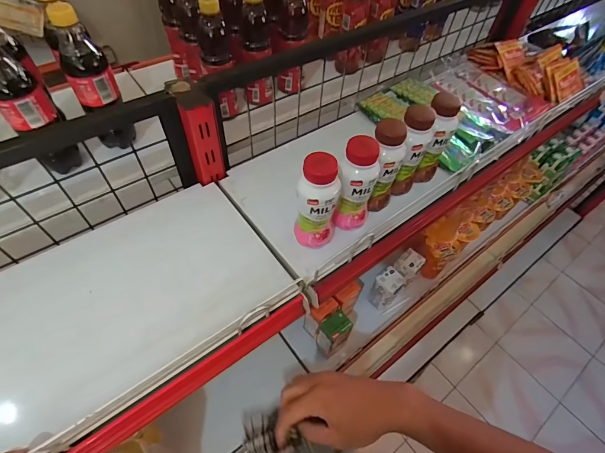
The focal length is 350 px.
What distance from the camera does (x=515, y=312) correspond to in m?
1.573

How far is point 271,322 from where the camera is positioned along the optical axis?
0.439 m

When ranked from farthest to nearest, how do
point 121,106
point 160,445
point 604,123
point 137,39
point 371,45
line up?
point 137,39 > point 604,123 > point 371,45 > point 160,445 > point 121,106

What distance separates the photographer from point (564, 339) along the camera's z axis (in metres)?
1.503

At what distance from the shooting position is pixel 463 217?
710 millimetres

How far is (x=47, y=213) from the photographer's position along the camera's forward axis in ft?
1.693

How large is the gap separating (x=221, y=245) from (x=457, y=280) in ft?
3.180

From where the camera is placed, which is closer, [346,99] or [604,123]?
[346,99]

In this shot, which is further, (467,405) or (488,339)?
(488,339)

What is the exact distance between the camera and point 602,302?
161.6 centimetres

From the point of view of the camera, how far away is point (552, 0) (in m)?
0.916

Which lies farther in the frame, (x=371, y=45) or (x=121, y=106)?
(x=371, y=45)

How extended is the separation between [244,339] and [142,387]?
11.8cm

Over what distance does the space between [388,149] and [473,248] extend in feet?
1.765

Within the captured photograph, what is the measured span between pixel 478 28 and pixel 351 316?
70.8cm

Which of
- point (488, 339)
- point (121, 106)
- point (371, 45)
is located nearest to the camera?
point (121, 106)

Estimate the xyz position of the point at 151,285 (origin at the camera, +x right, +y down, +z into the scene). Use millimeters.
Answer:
(-198, 78, 452)

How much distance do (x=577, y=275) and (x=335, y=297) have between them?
1804 millimetres

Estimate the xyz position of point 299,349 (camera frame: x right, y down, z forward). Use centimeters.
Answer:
(-0.5, 24.8, 69.4)

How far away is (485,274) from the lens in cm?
124.6

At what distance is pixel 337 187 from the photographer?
0.409m

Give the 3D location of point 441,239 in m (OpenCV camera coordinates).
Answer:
(0.293, 0.027, 0.730)

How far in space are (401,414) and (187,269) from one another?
313 millimetres
